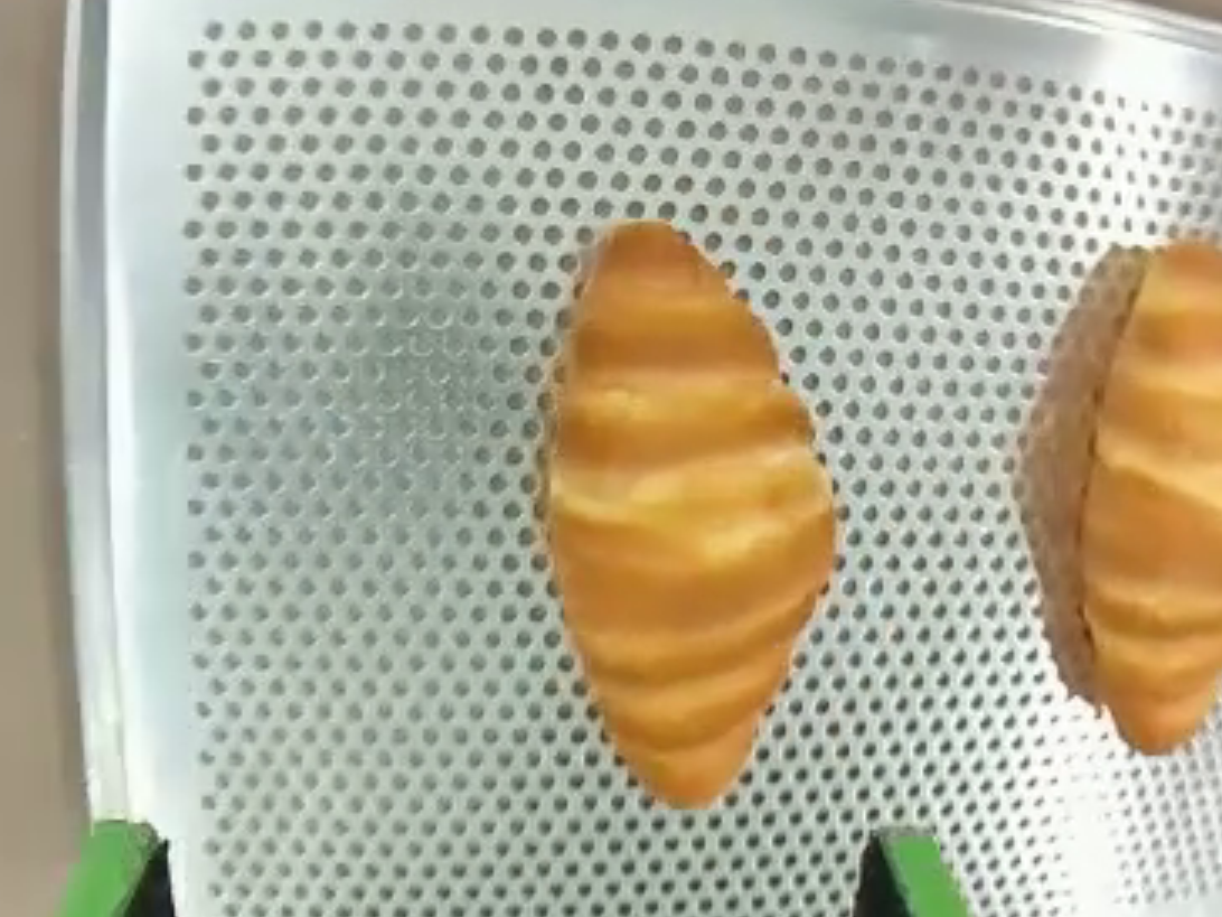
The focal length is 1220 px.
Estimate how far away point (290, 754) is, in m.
0.32
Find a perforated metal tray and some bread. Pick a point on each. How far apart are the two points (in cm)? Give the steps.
Perforated metal tray: pixel (357, 136), depth ≈ 28.5 cm
Bread: pixel (693, 522), depth ≈ 26.7 cm
Difference across the image ≈ 12.1 cm
Depth difference = 28.5 - 26.7 = 1.8 cm
Total distance = sqrt(difference across the image^2 + depth difference^2) = sqrt(12.1^2 + 1.8^2) = 12.2 cm
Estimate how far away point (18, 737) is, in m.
0.32
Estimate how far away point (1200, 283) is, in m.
0.28
